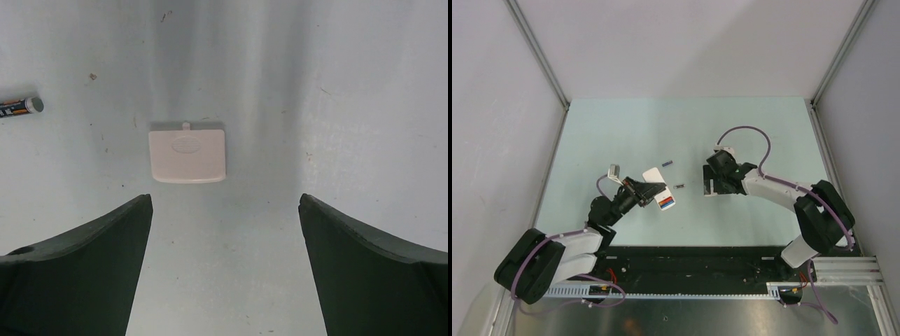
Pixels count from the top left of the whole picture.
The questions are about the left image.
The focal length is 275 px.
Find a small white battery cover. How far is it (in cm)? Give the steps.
Location: (188, 156)
Endpoints: (150, 153), (225, 153)
Span in the image = 225 − 150 = 75 px
Real span ≈ 5.0 cm
Distance from the camera = focal length × real span ÷ span in the image = 275 × 5.0 ÷ 75 = 18.3 cm
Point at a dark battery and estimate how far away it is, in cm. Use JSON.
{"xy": [18, 107], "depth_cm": 16.9}
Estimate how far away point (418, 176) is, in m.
0.17
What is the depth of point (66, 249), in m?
0.08
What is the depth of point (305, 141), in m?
0.17
